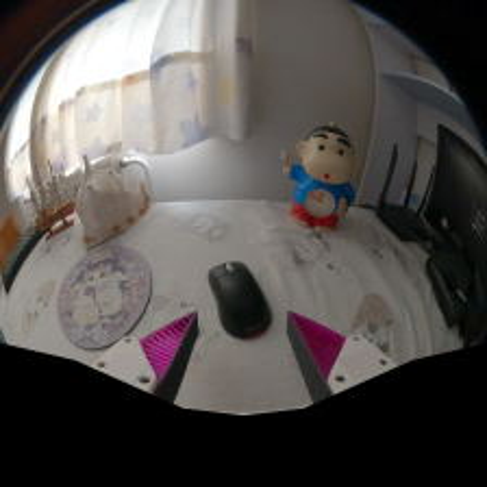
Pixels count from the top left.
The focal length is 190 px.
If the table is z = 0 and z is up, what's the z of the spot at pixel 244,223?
approximately 0 mm
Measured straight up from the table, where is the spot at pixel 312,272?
approximately 0 mm
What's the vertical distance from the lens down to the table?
approximately 238 mm
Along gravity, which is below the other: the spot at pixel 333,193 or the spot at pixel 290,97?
the spot at pixel 333,193
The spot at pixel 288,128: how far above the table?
approximately 168 mm
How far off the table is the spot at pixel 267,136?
approximately 132 mm
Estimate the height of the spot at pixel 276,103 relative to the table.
approximately 255 mm
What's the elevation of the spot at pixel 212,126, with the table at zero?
approximately 164 mm
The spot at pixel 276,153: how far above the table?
approximately 71 mm
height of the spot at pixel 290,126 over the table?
approximately 176 mm
